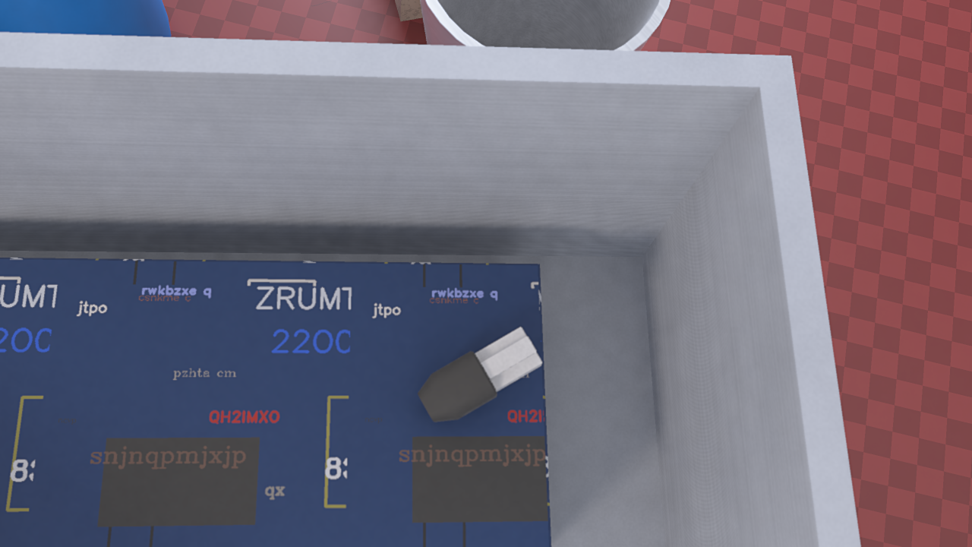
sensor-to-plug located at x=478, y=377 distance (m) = 0.271
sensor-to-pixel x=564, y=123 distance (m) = 0.253
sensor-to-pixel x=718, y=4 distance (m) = 0.390
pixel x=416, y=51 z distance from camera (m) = 0.233
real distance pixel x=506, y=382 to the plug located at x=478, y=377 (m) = 0.009
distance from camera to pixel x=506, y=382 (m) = 0.275
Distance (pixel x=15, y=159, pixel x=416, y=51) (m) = 0.115
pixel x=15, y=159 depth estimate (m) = 0.265
